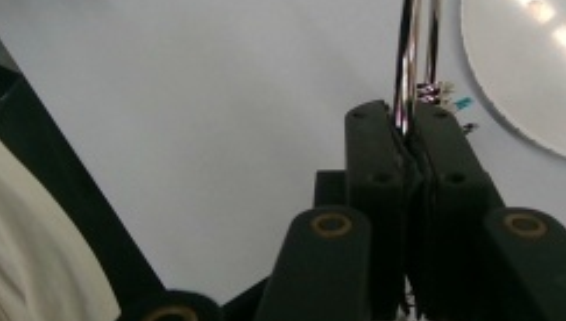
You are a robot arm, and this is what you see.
Q1. what is distance of point <61, 33> to the camera
In cm, please. Round it. Don't use digits.
A1. Thirty-nine centimetres.

Q2. what is distance of point <154, 22> to the camera
In cm, please. Round it. Don't use digits.
A2. Thirty-six centimetres.

Q3. what is distance of point <262, 61> to the camera
In cm, please. Round it. Don't use digits.
A3. Thirty-three centimetres.

Q4. what is distance of point <355, 59> to the camera
In cm, please. Round it. Don't use digits.
A4. Thirty centimetres.

